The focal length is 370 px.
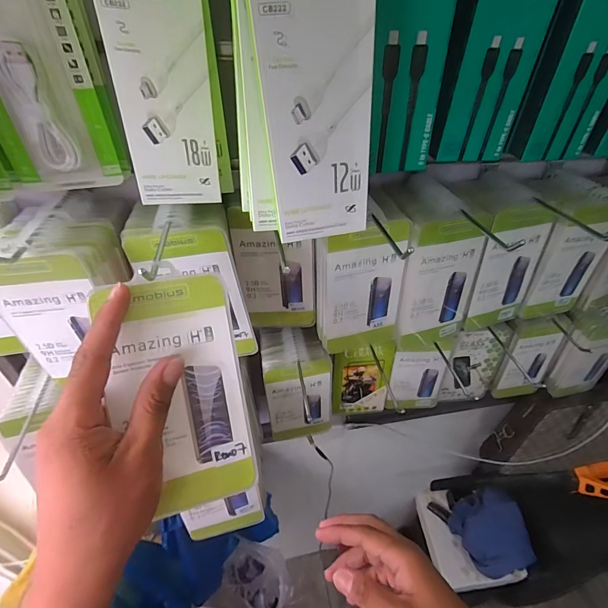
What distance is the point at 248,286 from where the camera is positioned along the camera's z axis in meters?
0.449

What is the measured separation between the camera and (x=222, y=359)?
28.2cm

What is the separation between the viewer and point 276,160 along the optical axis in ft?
0.764

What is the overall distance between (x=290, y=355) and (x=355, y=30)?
1.183 ft

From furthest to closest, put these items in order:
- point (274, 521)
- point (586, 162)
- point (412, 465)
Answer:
point (412, 465) → point (274, 521) → point (586, 162)

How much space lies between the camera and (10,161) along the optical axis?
32.9 centimetres

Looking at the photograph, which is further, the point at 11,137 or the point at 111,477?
the point at 11,137

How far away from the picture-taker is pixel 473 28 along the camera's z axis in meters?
0.281

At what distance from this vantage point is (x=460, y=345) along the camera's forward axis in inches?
21.60

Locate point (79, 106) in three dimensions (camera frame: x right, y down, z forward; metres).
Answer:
(-0.181, -0.161, 0.314)

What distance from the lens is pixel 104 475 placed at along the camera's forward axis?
22.3 cm

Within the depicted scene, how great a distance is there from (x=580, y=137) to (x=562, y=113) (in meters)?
0.042

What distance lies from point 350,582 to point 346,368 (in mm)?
265

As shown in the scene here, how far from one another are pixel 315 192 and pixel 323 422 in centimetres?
41.2

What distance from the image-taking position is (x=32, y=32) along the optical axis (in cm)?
27.6

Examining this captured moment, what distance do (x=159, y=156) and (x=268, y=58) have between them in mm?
148

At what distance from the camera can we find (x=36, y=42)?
0.279 m

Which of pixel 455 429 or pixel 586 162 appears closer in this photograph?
pixel 586 162

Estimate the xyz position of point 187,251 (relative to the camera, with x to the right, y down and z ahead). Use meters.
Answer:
(-0.104, -0.048, 0.343)

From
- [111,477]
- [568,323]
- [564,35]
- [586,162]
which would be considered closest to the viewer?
[111,477]

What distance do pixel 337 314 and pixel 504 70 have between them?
0.272 metres

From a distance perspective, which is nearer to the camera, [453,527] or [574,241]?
[574,241]

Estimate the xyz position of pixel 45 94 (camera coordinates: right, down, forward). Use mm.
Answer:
(-196, -161, 299)
